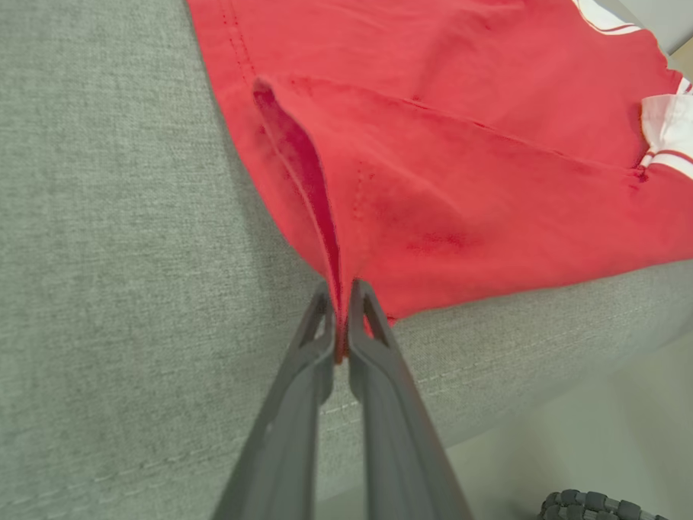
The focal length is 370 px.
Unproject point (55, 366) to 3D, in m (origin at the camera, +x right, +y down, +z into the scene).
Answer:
(-0.076, 0.028, 0.091)

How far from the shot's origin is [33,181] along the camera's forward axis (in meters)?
0.099

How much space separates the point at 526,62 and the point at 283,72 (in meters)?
0.166

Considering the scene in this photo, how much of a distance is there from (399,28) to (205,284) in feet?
0.505

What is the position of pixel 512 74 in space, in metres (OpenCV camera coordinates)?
(0.096, -0.106, 0.216)

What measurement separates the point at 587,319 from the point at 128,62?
0.773ft

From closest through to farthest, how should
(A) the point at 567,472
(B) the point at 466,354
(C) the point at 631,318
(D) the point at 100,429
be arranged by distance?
(D) the point at 100,429
(B) the point at 466,354
(C) the point at 631,318
(A) the point at 567,472

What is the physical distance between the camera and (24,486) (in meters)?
0.083

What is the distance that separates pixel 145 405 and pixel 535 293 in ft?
0.552

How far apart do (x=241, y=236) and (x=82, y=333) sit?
0.053 meters

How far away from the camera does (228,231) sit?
12.1 cm

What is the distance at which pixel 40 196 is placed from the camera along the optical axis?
99 millimetres

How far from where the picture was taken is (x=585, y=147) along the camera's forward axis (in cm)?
22.4

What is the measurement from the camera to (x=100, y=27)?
123mm

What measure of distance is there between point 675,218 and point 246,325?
0.259 meters

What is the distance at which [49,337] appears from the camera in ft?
0.302

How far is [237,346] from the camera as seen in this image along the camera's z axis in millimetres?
113

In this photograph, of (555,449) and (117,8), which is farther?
(555,449)

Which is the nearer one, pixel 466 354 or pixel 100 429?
pixel 100 429

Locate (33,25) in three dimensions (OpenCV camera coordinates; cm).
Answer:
(-9.8, -7.4, 11.2)

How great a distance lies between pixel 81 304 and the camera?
0.319 ft

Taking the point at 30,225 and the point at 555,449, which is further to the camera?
the point at 555,449

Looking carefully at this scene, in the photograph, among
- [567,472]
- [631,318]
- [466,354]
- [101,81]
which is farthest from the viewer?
[567,472]
